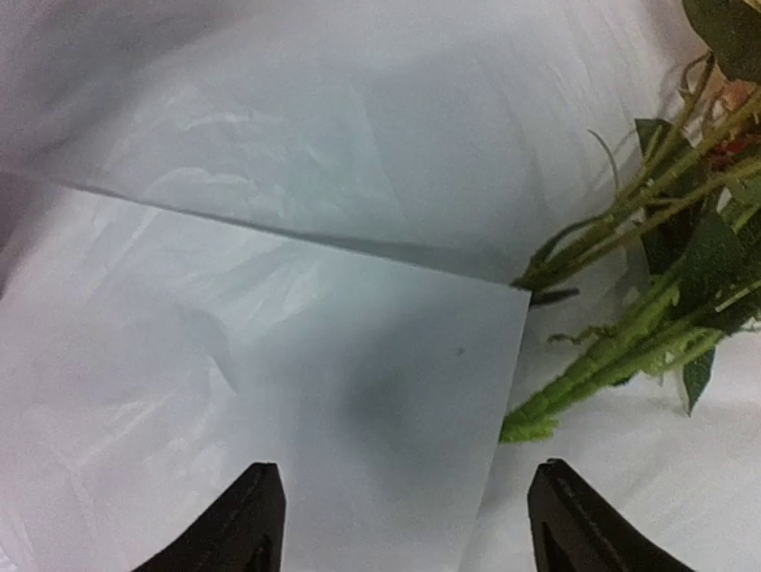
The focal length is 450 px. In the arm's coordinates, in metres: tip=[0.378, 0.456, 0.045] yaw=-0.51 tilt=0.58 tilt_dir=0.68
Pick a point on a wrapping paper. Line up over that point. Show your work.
Wrapping paper: pixel (394, 103)
Where the gripper would land: (385, 438)
Offset right in the picture ≈ 0.002 m
Offset up in the picture ≈ 0.103 m
Picture right, in the arm's axes = (cos(yaw), sin(yaw)) = (cos(-0.51), sin(-0.51)) = (0.873, -0.488)
Picture up, in the arm's axes = (-sin(yaw), cos(yaw)) = (0.488, 0.873)
Move = offset right × picture right + offset up × picture up = 0.002 × (0.873, -0.488) + 0.103 × (0.488, 0.873) = (0.052, 0.089) m
New position = tip + move = (0.378, 0.456) + (0.052, 0.089) = (0.430, 0.545) m
Distance to move = √(0.052² + 0.089²) = 0.103 m
Lined up before moving (within 0.02 m)? 0.103 ≥ 0.02, so no
